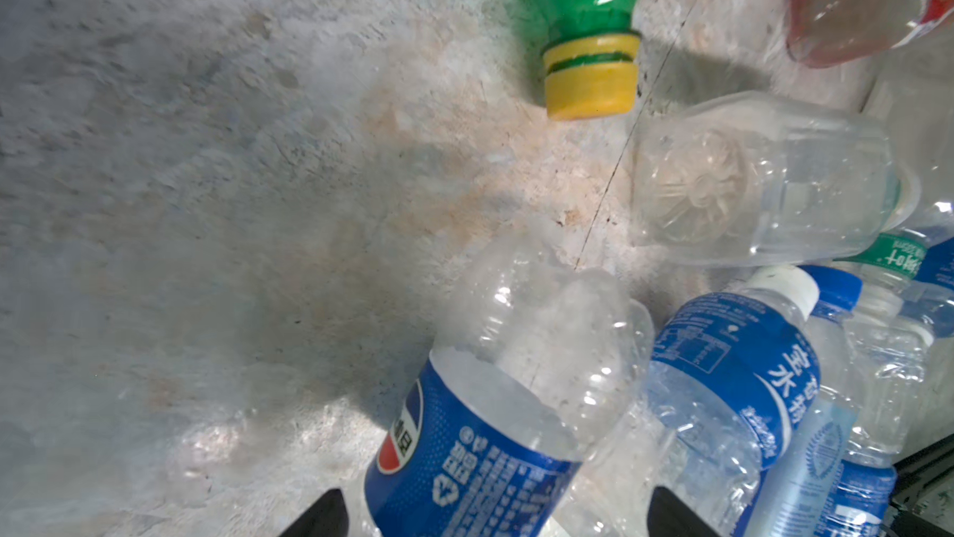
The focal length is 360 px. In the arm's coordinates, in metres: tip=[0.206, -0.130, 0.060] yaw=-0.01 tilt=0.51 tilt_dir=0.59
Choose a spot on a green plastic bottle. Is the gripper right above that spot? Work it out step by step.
Green plastic bottle: pixel (588, 1)
Spot straight below the gripper: (494, 507)
Offset right in the picture ~ 0.040 m
Offset up in the picture ~ 0.128 m
Picture right, in the arm's axes = (cos(yaw), sin(yaw)) = (cos(-0.01), sin(-0.01)) = (1.000, -0.010)
Picture up, in the arm's axes = (-sin(yaw), cos(yaw)) = (0.010, 1.000)
Move = offset right * picture right + offset up * picture up = 0.040 * (1.000, -0.010) + 0.128 * (0.010, 1.000) = (0.041, 0.128) m
Goal = tip + move = (0.206, -0.130) + (0.041, 0.128) = (0.247, -0.002) m
Length of the move = sqrt(0.041**2 + 0.128**2) = 0.134 m
Lined up (within 0.02 m)? 0.134 >= 0.02, so no
